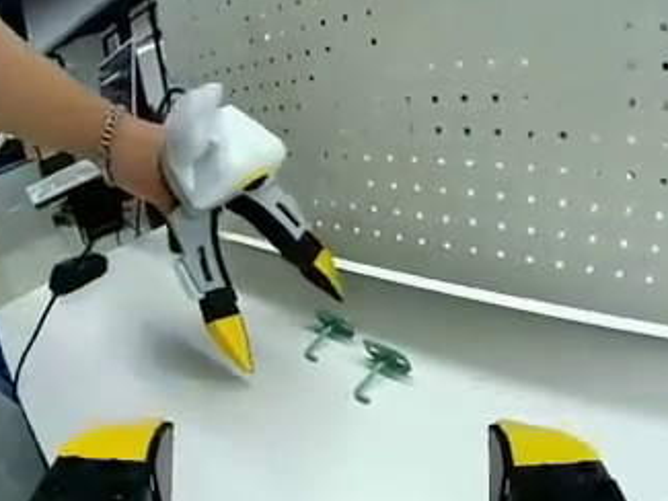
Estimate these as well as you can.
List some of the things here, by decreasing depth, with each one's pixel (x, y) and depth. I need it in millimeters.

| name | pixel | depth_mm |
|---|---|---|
| black cable connector | [75, 274] | 541 |
| green plastic hook | [329, 325] | 371 |
| green plastic hook | [385, 360] | 311 |

